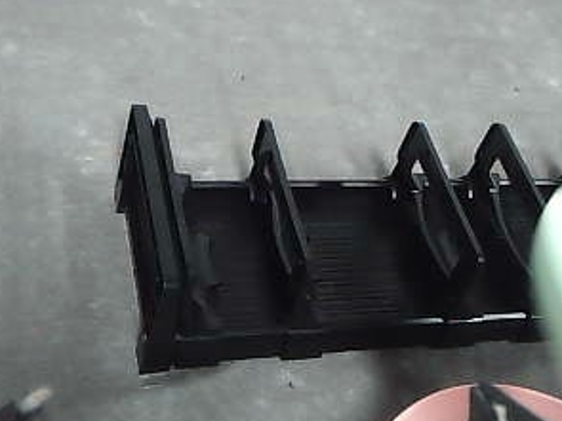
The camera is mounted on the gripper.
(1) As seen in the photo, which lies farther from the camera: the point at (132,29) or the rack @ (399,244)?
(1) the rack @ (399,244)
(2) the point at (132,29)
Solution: 2
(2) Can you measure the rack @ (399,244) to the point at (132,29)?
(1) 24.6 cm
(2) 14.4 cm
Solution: 1
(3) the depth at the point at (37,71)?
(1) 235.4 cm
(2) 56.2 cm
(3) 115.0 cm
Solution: 2
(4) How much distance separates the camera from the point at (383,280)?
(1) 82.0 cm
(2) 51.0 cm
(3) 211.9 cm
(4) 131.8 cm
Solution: 2
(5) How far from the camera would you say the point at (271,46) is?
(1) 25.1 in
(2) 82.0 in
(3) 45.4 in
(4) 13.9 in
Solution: 1
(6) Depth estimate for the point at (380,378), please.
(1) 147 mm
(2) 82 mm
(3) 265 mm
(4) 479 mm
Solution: 4
